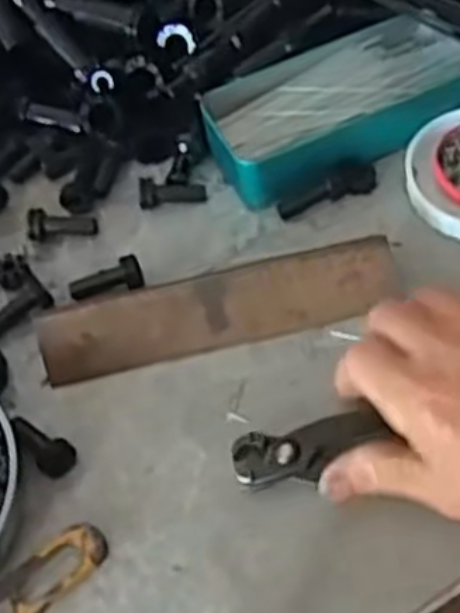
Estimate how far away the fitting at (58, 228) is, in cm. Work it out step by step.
Endpoints: (27, 225), (98, 225)
Real size ≈ 4.0 cm
Size in the image = 98 - 27 = 71 px
Focal length ≈ 930 px
Depth = focal length × real size / size in the image = 930 × 4.0 / 71 = 52.4 cm
